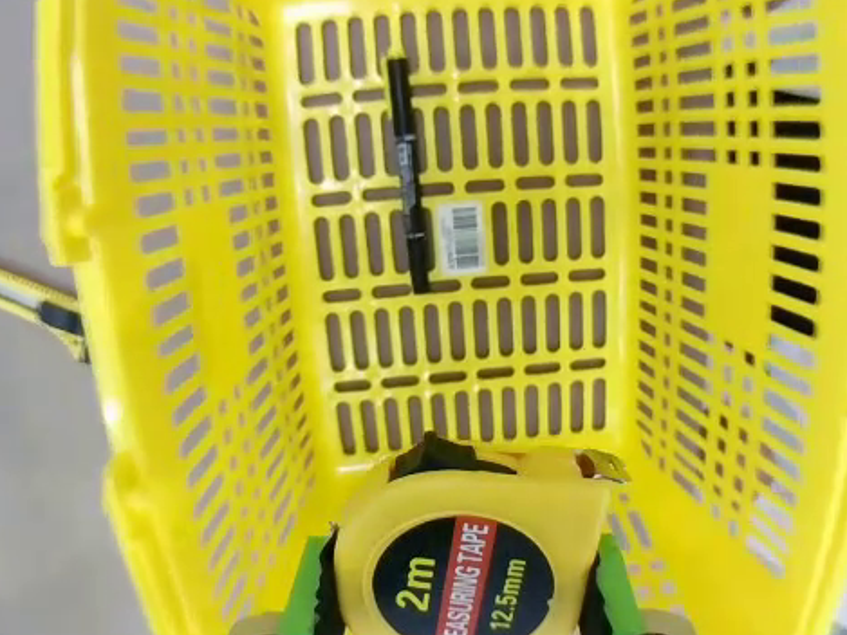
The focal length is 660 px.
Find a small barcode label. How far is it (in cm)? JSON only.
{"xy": [466, 240], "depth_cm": 35.1}
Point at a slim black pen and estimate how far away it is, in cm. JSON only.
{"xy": [409, 177], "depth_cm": 32.8}
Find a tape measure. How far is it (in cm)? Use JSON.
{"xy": [463, 581], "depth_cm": 12.3}
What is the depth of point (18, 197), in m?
0.328
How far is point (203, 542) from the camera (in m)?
0.220
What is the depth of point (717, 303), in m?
0.278
